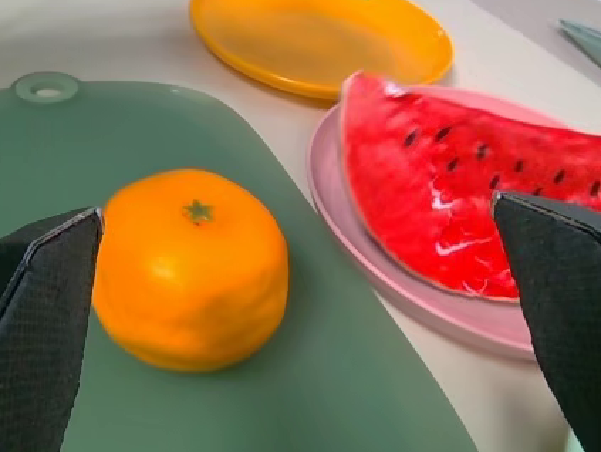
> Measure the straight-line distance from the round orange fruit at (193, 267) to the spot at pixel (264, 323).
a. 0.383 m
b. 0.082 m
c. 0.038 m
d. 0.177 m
c. 0.038 m
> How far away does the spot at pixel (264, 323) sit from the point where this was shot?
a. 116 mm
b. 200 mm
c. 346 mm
b. 200 mm
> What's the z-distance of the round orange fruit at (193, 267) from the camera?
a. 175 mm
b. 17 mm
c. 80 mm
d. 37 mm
a. 175 mm
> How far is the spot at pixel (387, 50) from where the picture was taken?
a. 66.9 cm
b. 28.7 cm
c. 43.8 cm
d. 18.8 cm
c. 43.8 cm
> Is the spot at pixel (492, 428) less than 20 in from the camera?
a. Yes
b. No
a. Yes
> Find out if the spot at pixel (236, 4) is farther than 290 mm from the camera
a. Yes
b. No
a. Yes
